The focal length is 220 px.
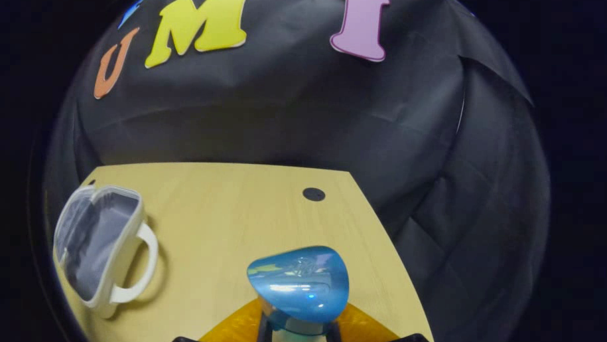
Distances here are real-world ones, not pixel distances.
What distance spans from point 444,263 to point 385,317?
65.9 centimetres

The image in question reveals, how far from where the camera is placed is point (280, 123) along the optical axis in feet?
1.97

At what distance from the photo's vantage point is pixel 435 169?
782 millimetres

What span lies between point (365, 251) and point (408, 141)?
1.625ft

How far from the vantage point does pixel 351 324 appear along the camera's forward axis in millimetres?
82

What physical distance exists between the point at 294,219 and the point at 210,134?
37.8cm

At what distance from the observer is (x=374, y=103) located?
0.60m

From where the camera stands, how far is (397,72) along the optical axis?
22.13 inches

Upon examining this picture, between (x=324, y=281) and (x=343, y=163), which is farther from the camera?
(x=343, y=163)

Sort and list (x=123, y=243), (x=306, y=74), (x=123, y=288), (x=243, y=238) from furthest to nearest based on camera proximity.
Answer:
(x=306, y=74) > (x=243, y=238) > (x=123, y=243) > (x=123, y=288)

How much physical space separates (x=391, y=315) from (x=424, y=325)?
0.07 metres

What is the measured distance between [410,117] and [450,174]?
31.4 centimetres

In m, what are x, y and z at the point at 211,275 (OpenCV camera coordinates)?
(-0.139, 0.170, 0.270)

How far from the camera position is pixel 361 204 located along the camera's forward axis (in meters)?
0.54

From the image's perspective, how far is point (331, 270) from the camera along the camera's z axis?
0.08m

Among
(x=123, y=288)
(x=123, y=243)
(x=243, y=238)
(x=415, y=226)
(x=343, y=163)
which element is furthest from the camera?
(x=415, y=226)

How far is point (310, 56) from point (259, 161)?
0.38m

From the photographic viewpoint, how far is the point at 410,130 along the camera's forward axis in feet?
2.21

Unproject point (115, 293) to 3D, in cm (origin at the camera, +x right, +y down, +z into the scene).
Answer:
(-26.5, 17.1, 16.7)

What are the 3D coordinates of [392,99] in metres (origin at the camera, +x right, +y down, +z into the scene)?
(0.269, -0.262, 0.607)

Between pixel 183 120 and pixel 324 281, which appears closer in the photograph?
pixel 324 281

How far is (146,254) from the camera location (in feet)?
0.91

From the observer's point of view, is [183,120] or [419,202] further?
[419,202]
